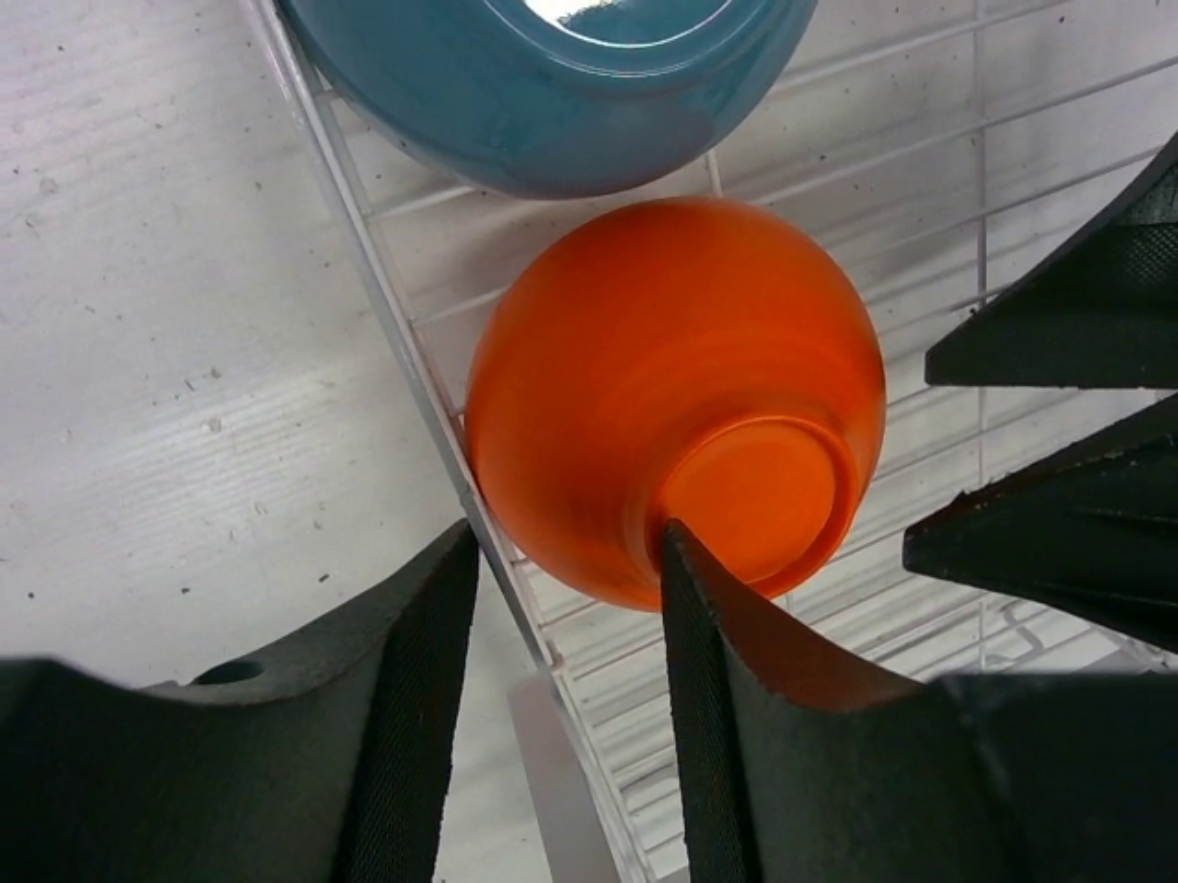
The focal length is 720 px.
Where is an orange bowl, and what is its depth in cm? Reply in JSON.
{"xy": [681, 366], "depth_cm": 14.6}
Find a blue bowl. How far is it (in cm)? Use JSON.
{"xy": [545, 100], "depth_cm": 12.4}
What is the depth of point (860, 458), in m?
0.163
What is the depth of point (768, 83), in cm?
13.9
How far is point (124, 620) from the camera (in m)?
0.229
